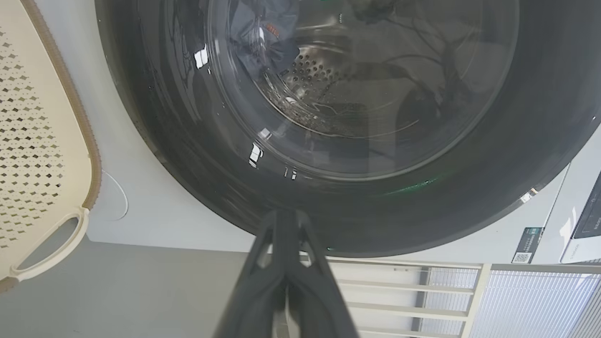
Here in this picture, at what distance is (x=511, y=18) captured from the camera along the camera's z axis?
0.292 m

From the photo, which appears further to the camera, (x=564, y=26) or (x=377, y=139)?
(x=377, y=139)

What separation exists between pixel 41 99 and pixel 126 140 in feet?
0.333

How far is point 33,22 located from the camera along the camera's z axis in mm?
337

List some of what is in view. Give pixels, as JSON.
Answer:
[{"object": "clothes", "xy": [268, 21]}]

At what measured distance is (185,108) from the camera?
0.348m

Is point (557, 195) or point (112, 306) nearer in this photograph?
point (557, 195)

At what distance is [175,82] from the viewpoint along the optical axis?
336 millimetres

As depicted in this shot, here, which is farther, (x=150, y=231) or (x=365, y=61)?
(x=150, y=231)

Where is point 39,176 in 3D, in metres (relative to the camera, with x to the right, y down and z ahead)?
(-0.324, 0.010, 0.418)

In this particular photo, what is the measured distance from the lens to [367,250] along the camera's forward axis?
39.8 cm

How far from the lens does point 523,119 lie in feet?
1.050

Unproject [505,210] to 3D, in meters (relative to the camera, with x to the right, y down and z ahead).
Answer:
(0.212, 0.044, 0.357)

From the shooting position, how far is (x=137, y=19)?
0.305 meters

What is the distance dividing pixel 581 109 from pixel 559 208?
0.153 m

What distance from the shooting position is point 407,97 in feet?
1.177

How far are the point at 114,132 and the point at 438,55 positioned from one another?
0.383 meters

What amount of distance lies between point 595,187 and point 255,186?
37.8cm
